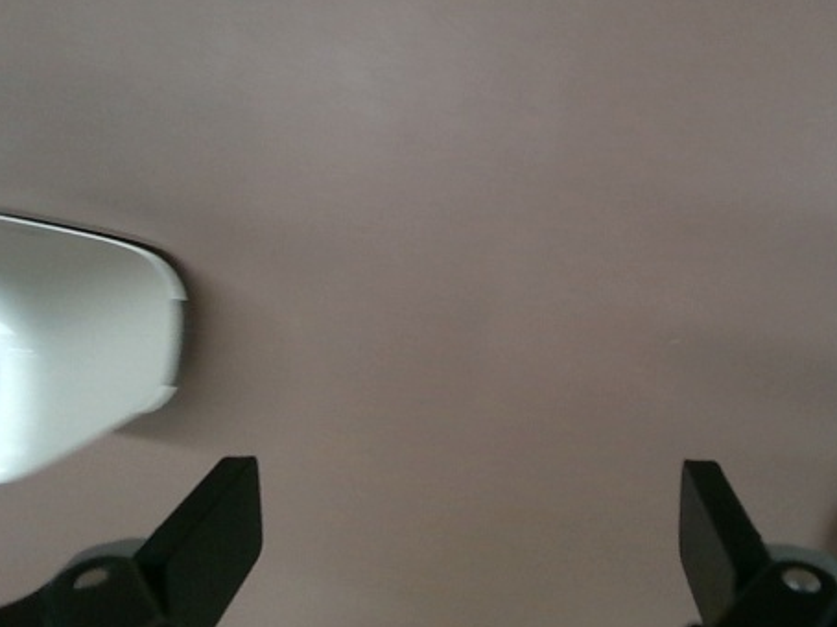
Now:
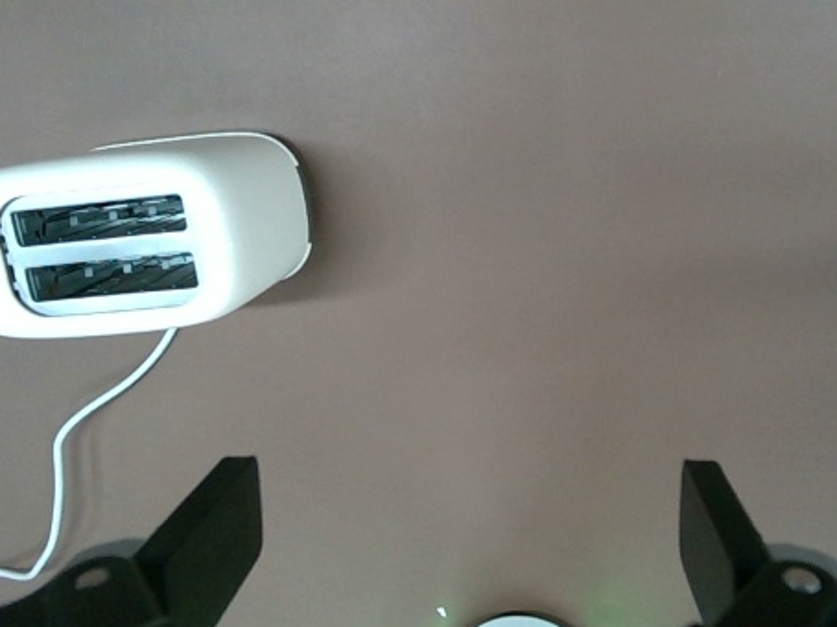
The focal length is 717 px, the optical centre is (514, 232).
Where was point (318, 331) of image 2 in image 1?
[154, 476]
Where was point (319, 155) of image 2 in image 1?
[213, 289]
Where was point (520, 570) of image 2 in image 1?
out of view
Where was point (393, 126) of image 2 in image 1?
[299, 286]
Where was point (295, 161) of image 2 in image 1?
[176, 294]
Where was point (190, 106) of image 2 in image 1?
[88, 193]
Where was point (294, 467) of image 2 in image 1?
hidden
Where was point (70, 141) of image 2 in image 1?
out of view
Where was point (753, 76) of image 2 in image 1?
[710, 359]
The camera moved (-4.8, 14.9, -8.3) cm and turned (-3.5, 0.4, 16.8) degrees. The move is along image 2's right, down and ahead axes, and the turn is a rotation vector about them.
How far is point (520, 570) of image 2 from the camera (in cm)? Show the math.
Match in image 1: out of view, so can't triangulate
Depth by eye: about 71.3 cm
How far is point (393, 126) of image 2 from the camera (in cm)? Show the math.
Match in image 1: (299, 286)
Lens distortion: small
Without the rotation = (299, 286) rotated by (3.5, -0.4, -16.8) degrees = (313, 303)
Shift in y = 303 - 126 = 177 px
Pixels from centre = 303 - 232 = 71 px
Depth = (focal length * move down - pixels from centre * move ahead) / shift = (717 * 14.9 - 71 * (-8.3)) / 177 = (10683.3 - (-589.3)) / 177 = 11272.6 / 177 = 63.7 cm
